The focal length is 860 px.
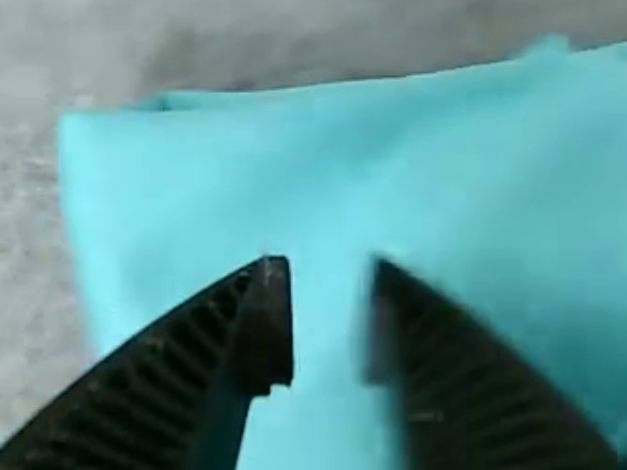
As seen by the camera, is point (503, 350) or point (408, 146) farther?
point (408, 146)

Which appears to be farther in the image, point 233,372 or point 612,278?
point 612,278

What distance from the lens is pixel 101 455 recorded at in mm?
93

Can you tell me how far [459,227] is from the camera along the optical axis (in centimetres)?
16.0

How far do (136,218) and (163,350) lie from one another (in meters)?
0.054

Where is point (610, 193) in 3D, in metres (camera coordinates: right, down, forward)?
(0.056, -0.008, 0.162)

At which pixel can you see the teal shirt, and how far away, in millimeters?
(537,210), 161 millimeters

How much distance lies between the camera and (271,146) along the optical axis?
6.26 inches

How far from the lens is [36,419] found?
0.098 meters

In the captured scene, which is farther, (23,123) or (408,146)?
(23,123)

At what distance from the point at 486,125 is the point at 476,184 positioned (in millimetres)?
11

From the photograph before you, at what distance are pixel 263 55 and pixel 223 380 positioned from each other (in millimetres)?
93

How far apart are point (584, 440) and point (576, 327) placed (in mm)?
74

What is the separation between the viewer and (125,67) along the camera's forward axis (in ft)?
0.603

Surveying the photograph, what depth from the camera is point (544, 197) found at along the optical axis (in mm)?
161

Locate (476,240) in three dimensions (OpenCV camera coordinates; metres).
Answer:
(0.030, 0.001, 0.161)

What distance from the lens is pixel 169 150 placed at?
160 millimetres

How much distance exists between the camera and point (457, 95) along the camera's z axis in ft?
0.530
